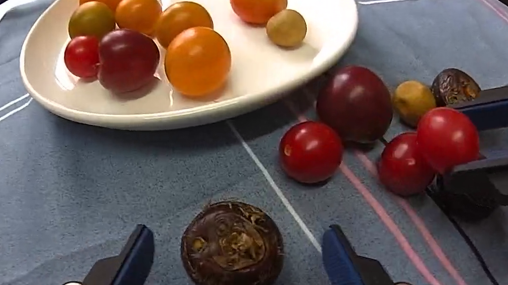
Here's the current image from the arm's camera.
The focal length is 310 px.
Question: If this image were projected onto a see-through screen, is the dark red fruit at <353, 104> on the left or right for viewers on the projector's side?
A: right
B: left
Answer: A

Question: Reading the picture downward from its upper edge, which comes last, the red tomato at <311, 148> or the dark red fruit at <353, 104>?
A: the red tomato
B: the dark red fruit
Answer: A

